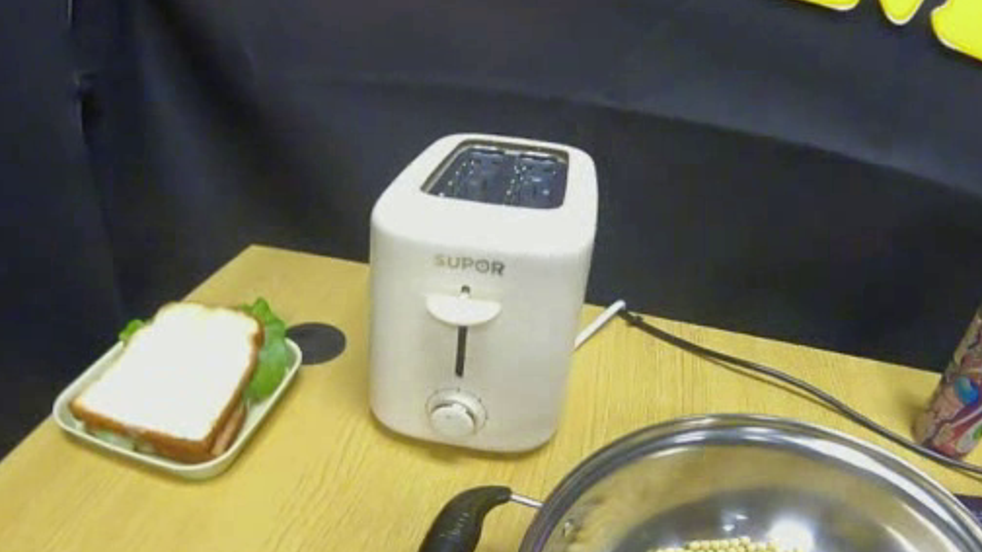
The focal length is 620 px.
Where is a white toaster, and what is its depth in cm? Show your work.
Position in the image: (491, 205)
Edges: (371, 275), (581, 305)
Size in the image = sqrt((581 - 371)^2 + (305 - 275)^2) = 212 px
Real size ≈ 10.9 cm
Distance from the camera = focal length * real size / size in the image = 620 * 10.9 / 212 = 31.9 cm
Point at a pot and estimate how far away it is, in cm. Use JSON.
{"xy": [725, 474], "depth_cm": 32.3}
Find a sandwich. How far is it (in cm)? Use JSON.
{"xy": [170, 391], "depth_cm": 33.5}
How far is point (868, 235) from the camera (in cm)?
58.6
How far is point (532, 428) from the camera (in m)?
0.358
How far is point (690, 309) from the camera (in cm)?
66.3
